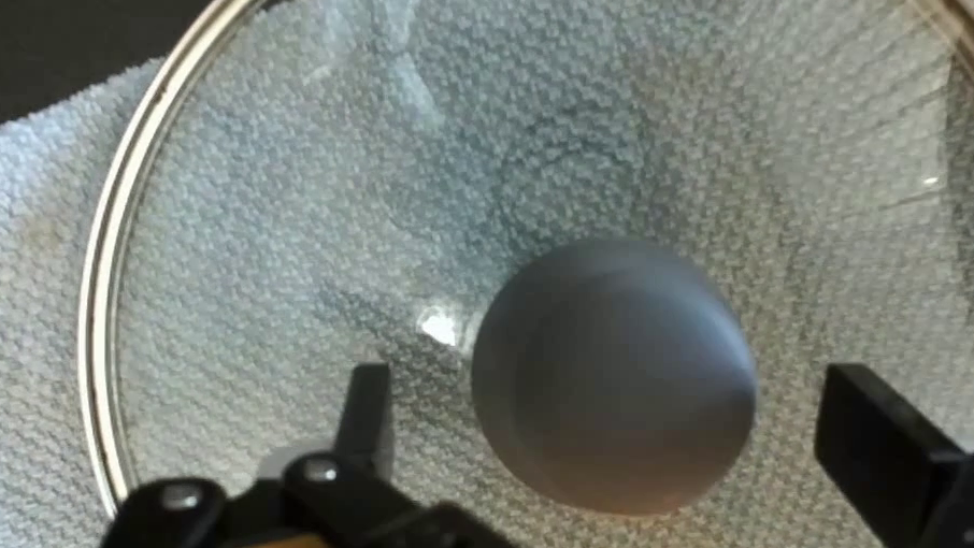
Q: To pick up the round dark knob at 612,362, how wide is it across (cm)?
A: about 6.0 centimeters
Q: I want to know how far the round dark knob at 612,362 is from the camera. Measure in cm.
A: about 16.0 centimeters
